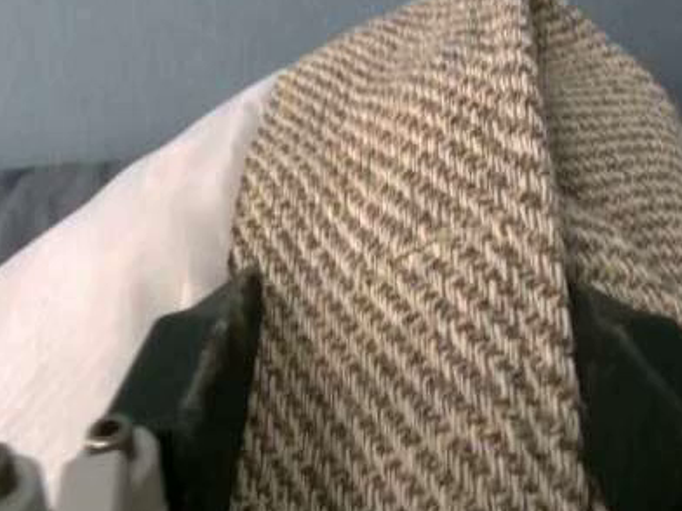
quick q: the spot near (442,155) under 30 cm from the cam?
Yes
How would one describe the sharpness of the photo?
Somewhat soft and slightly blurry
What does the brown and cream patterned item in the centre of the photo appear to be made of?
Textured woven or knitted fabric
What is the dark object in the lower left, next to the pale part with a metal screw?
It appears to be one of the gripper's fingers.
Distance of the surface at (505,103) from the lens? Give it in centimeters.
12.7
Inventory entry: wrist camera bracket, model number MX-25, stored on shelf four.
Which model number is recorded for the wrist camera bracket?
MX-25
